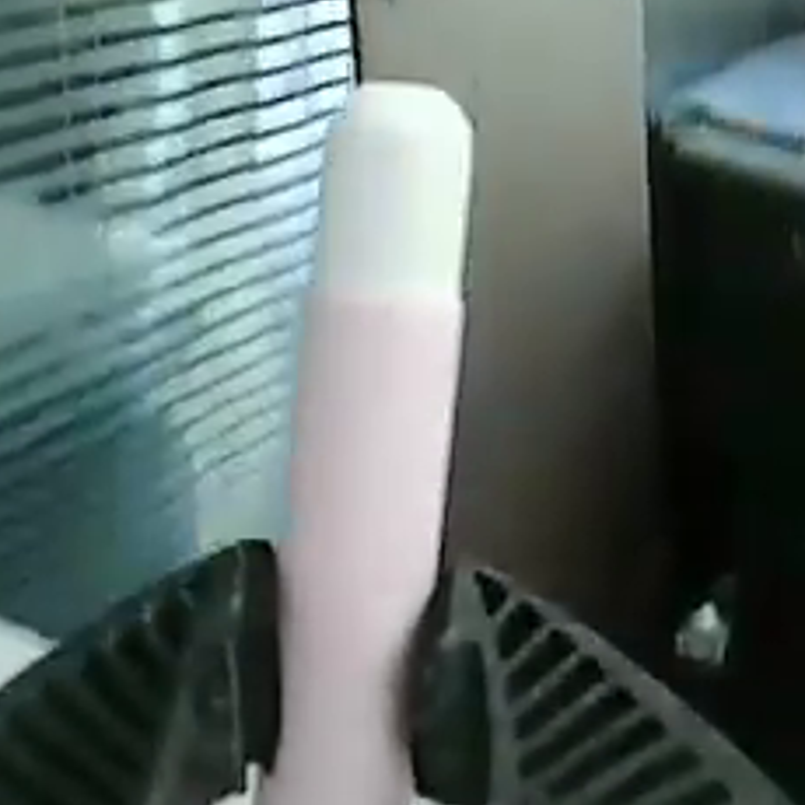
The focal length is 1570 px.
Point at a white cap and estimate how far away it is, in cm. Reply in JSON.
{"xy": [400, 148], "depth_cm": 12.7}
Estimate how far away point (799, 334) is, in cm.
74.5
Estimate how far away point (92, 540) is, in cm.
110.9
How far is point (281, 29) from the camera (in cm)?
120.7
